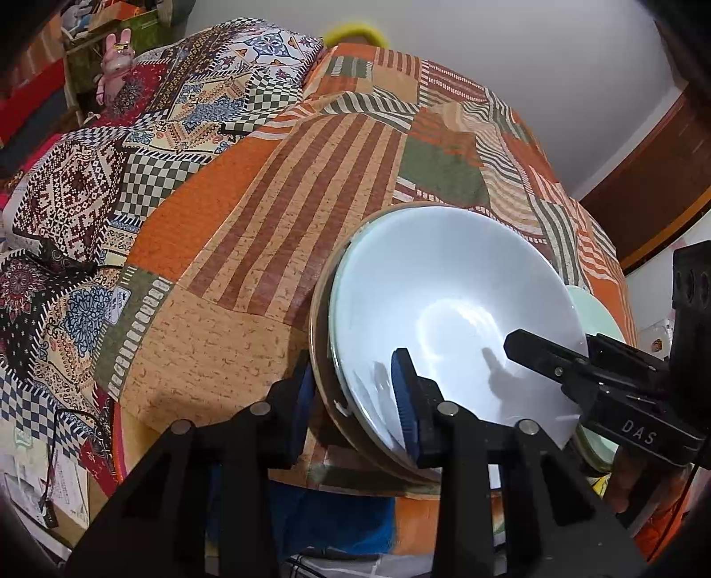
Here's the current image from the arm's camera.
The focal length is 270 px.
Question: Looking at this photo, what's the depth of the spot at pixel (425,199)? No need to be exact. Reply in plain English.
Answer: Measured from the camera, the spot at pixel (425,199) is 10 in away.

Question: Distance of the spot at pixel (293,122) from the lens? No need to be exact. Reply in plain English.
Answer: Along the camera's viewing axis, the spot at pixel (293,122) is 10 in out.

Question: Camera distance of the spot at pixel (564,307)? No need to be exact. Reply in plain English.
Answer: The spot at pixel (564,307) appears at a camera distance of 5 in.

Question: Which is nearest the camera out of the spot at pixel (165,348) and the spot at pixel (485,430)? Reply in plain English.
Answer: The spot at pixel (165,348) and the spot at pixel (485,430) differ in depth, and the closer of them is the spot at pixel (485,430).

